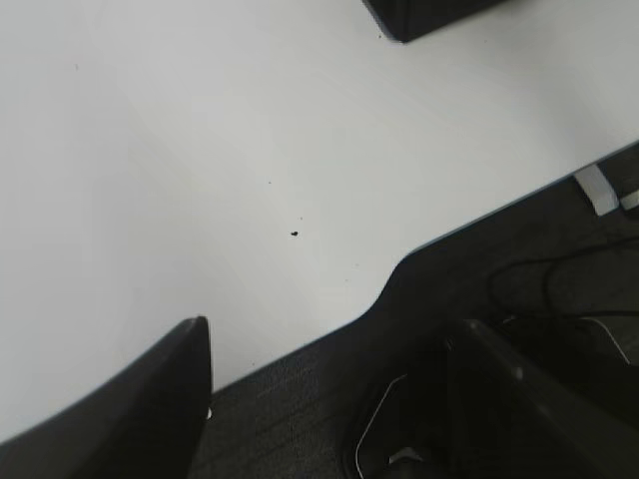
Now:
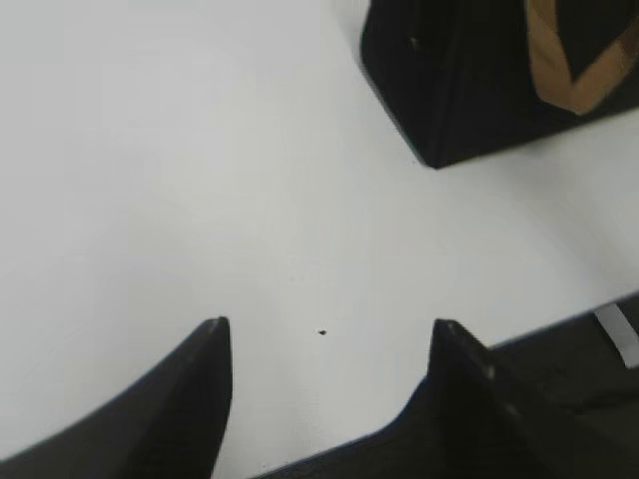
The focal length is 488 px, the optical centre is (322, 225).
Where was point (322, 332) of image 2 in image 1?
[294, 234]
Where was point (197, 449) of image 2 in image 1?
on the gripper
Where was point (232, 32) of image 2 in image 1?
out of view
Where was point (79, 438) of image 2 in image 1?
on the gripper
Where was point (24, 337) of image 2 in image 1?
out of view
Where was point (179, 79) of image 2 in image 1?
out of view
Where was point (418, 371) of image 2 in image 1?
[398, 261]
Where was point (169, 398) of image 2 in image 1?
on the gripper
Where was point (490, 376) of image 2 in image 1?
on the gripper
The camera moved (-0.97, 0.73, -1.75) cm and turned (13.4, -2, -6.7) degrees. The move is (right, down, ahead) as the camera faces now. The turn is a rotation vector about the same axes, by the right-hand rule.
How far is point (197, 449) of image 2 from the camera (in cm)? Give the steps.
In image 1: it moves with the camera, so can't triangulate
Depth by eye ≈ 9.4 cm
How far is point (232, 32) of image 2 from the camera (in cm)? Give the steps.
In image 1: out of view, so can't triangulate
Depth by eye ≈ 47.9 cm
